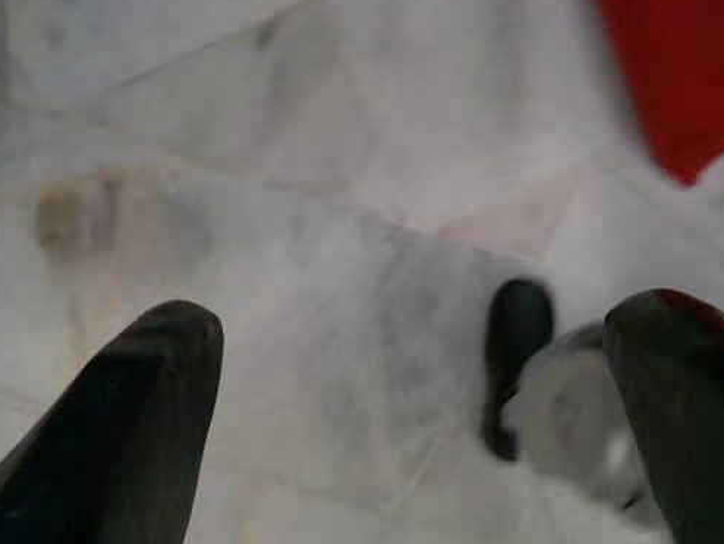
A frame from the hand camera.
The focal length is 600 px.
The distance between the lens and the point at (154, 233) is 637 millimetres.
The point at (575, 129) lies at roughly 600 millimetres from the camera.
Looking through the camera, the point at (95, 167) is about 639 millimetres away.
